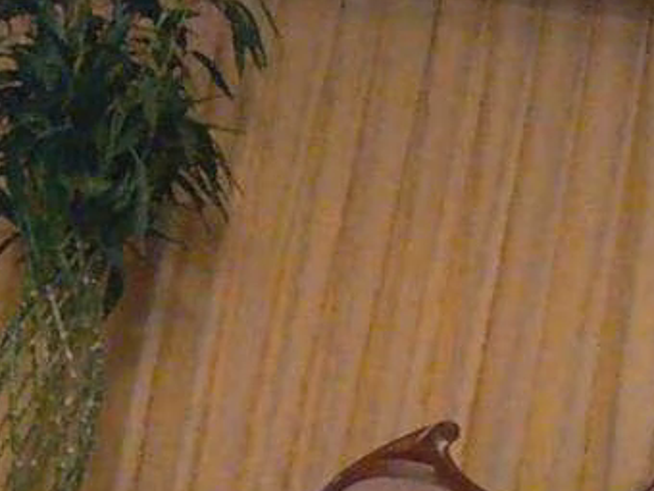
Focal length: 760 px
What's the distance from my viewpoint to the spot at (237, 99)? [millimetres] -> 2650
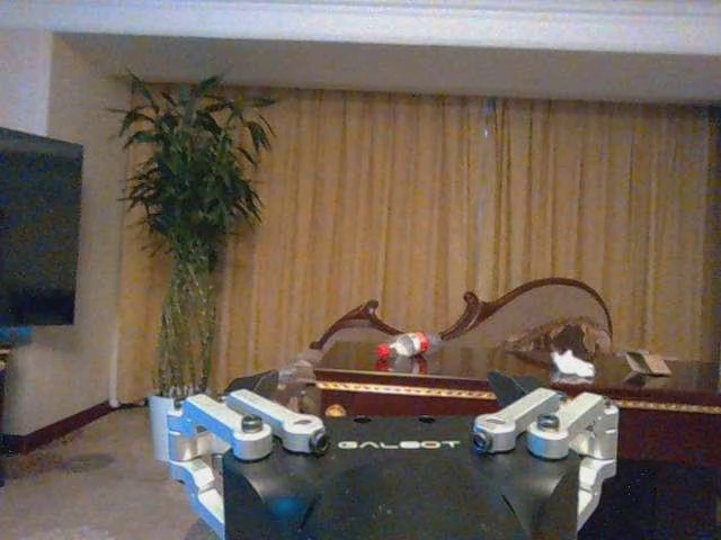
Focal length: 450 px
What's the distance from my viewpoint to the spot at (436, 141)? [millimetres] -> 3087
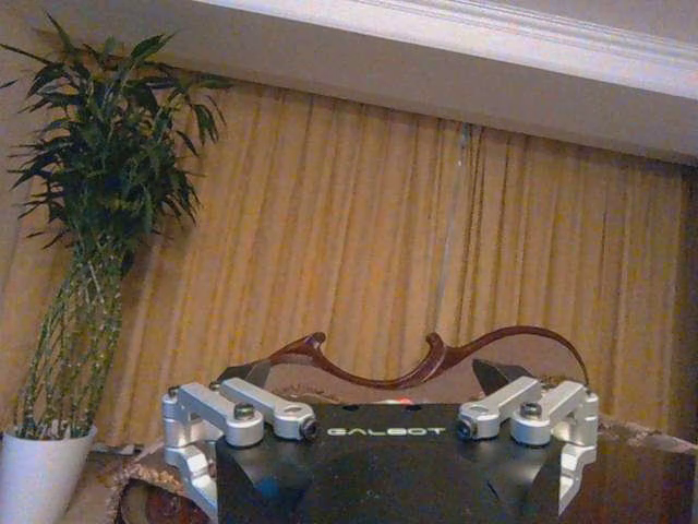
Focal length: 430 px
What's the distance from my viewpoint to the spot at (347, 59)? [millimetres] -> 2173
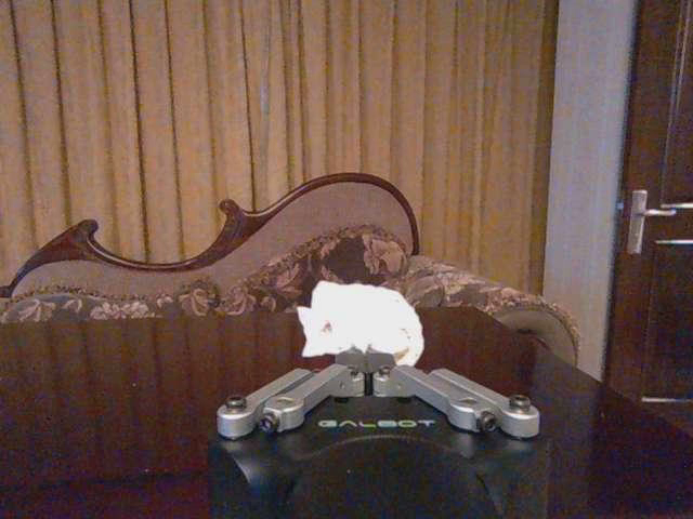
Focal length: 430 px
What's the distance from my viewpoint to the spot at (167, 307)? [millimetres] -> 1516
